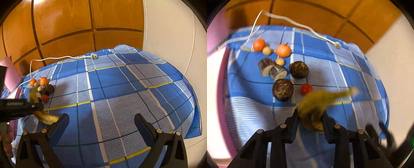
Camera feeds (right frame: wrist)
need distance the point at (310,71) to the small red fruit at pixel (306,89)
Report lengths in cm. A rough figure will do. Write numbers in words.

seven centimetres

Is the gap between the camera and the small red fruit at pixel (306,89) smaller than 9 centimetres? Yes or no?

no

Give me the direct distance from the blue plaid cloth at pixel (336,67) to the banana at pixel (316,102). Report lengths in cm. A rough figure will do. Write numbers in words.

twenty-one centimetres

